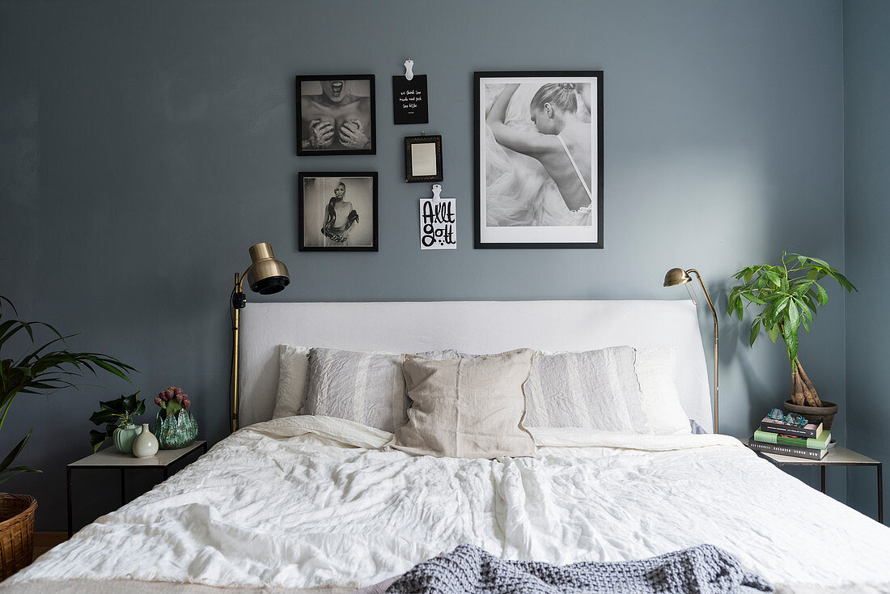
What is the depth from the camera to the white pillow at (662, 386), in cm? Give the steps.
Edge pixels: (652, 348), (670, 434)
Actual size parallel to the image plane ≈ 37.5 cm
Apparent size = √((670 − 652)² + (434 − 348)²) = 88 px
Focal length ≈ 550 px
Depth = focal length × actual size ÷ apparent size = 550 × 37.5 ÷ 88 = 234.4 cm
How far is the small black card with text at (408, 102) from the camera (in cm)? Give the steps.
Edge pixels: (415, 75), (415, 124)
Actual size parallel to the image plane ≈ 24.4 cm
Apparent size = 124 − 75 = 49 px
Depth = focal length × actual size ÷ apparent size = 550 × 24.4 ÷ 49 = 273.9 cm
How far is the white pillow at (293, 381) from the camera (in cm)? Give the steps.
Edge pixels: (294, 345), (287, 416)
Actual size parallel to the image plane ≈ 32.5 cm
Apparent size = √((294 − 287)² + (416 − 345)²) = 71 px
Depth = focal length × actual size ÷ apparent size = 550 × 32.5 ÷ 71 = 251.8 cm
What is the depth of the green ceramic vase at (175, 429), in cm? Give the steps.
Edge pixels: (152, 429), (198, 429)
Actual size parallel to the image plane ≈ 20.8 cm
Apparent size = 198 − 152 = 46 px
Depth = focal length × actual size ÷ apparent size = 550 × 20.8 ÷ 46 = 248.7 cm
